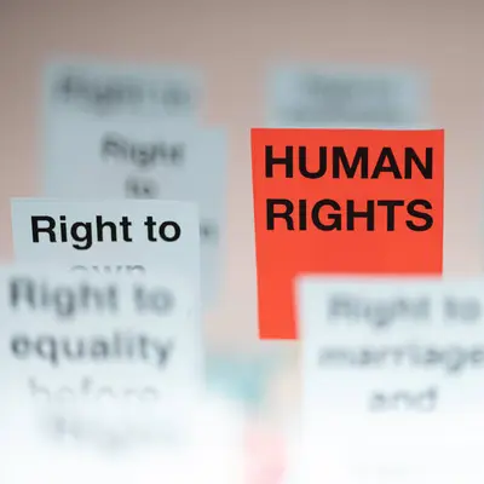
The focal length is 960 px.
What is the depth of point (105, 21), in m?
0.364
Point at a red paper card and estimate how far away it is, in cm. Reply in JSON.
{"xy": [341, 208], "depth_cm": 37.9}
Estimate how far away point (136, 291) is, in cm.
38.6
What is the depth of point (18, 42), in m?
0.366
